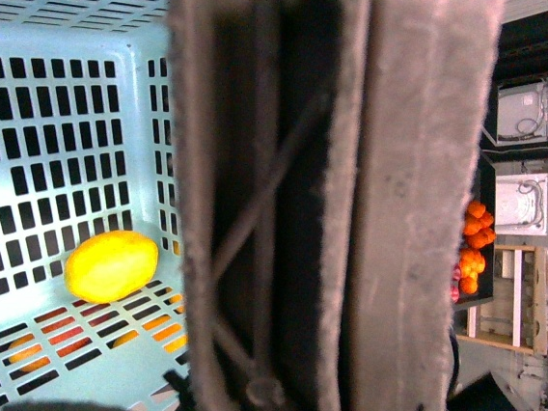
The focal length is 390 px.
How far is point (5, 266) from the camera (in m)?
0.29
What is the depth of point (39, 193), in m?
0.29
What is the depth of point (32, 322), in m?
0.31
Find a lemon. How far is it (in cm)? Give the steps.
Position in the image: (112, 265)
Endpoints: (64, 280), (158, 253)
Size in pixels = √((158 − 64)² + (280 − 253)²) = 98 px
Physical size ≈ 7.9 cm
Distance from the camera = focal length × physical size / size in pixels = 390 × 7.9 / 98 = 31.4 cm
